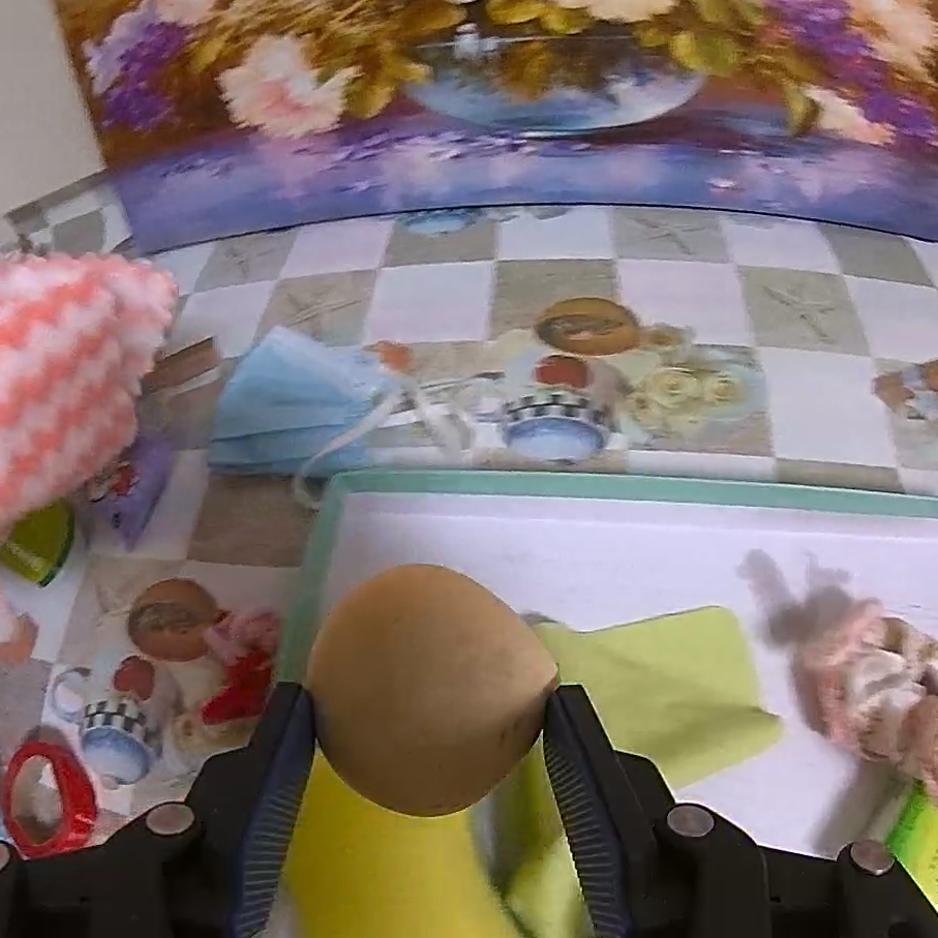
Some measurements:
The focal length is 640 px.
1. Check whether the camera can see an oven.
No.
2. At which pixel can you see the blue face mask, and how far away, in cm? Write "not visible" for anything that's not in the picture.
298,403, 28 centimetres
